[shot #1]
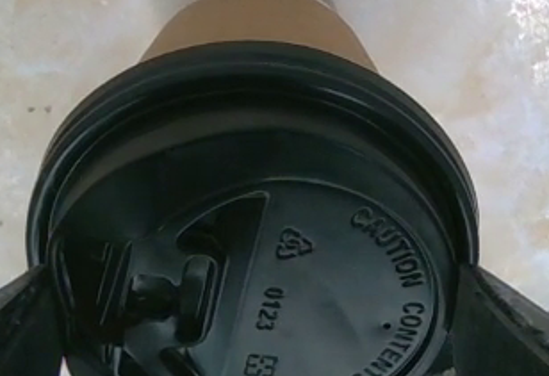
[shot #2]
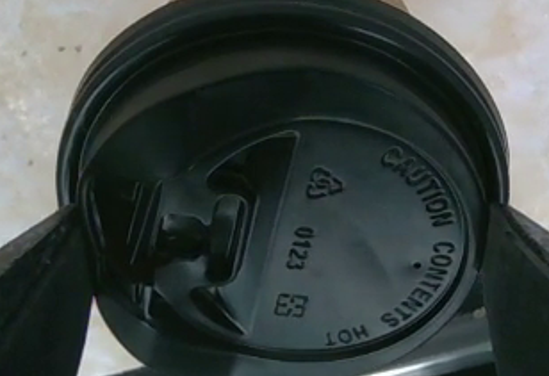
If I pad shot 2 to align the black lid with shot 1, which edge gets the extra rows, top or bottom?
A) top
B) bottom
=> A) top
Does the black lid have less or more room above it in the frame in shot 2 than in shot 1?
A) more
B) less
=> B) less
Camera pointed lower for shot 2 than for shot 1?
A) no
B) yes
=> B) yes
